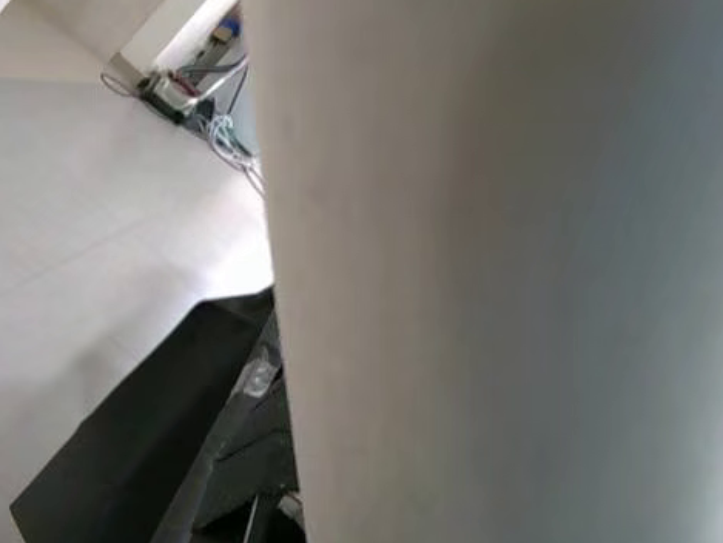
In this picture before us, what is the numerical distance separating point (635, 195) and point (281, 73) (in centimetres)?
2.6

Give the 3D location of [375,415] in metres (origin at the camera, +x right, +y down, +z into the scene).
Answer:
(0.001, 0.011, 0.049)

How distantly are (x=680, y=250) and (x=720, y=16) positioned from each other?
0.57 inches

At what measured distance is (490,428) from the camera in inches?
1.78

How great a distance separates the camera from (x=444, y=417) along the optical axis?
4.6 cm

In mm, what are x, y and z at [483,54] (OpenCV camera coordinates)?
(8, -13, 38)

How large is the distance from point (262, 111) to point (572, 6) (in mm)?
24

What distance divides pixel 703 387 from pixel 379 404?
2.4 cm

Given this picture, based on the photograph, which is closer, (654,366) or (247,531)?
(654,366)

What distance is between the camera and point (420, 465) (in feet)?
0.158

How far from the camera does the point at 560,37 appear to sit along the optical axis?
0.037 meters

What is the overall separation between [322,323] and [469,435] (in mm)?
14

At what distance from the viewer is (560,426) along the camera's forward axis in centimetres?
4.4

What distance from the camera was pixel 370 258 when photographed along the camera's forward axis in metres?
0.044

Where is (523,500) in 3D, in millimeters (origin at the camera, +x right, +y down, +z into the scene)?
(12, 17, 47)

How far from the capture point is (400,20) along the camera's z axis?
1.56 inches

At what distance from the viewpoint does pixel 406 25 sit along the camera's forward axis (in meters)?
0.040

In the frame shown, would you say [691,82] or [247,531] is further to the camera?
[247,531]

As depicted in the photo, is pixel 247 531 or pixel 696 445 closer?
pixel 696 445

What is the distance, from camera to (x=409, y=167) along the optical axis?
1.62 inches
